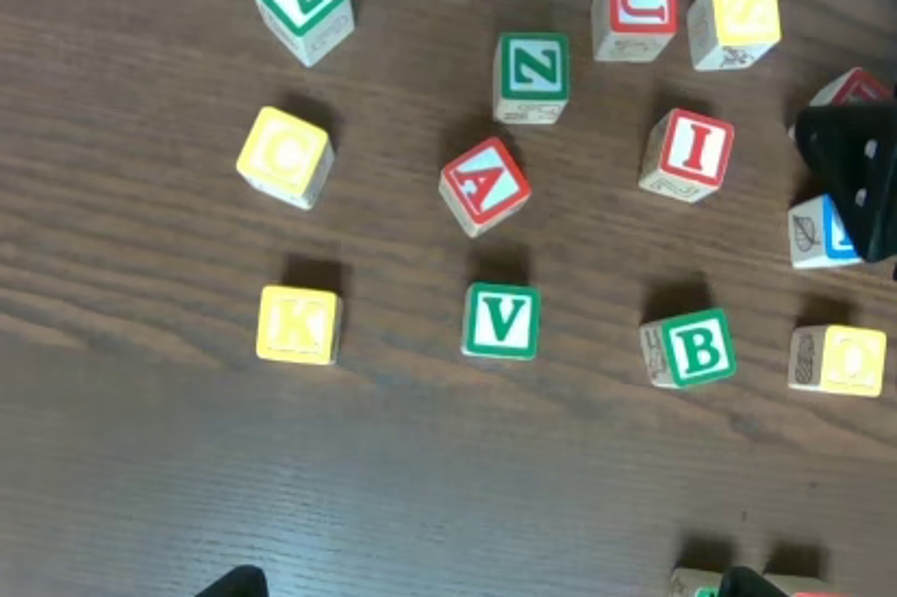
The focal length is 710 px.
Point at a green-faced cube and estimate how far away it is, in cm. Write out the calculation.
Position in the image: (535, 53)
Endpoints: (532, 33), (532, 122)
Size in the image = 122 - 33 = 89 px
Actual size ≈ 3.7 cm
Depth = focal length × actual size / size in the image = 710 × 3.7 / 89 = 29.5 cm
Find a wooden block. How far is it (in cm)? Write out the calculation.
Position in the image: (487, 192)
Endpoints: (450, 210), (516, 164)
Size in the image = √((516 - 450)² + (210 - 164)²) = 80 px
Actual size ≈ 3.4 cm
Depth = focal length × actual size / size in the image = 710 × 3.4 / 80 = 30.2 cm
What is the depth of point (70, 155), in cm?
31.3
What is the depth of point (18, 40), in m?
0.31
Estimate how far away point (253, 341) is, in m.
0.32
